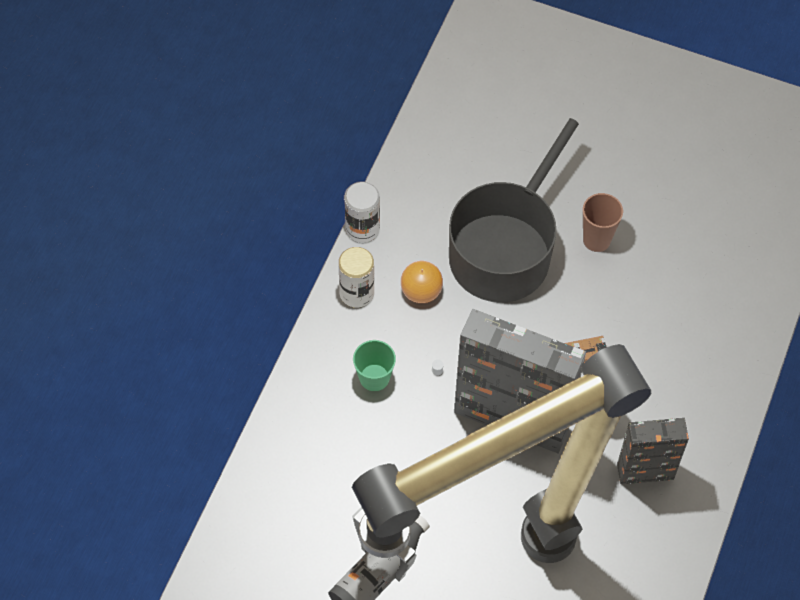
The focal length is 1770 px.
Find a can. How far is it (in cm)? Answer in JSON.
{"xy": [356, 277], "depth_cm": 323.5}
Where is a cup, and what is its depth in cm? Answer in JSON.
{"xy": [374, 364], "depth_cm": 327.7}
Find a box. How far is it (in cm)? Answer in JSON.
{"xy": [652, 450], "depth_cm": 304.9}
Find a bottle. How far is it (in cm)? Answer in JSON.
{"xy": [374, 571], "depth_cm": 279.6}
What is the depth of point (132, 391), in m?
4.27
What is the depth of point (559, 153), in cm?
336.1
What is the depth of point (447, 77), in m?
3.60
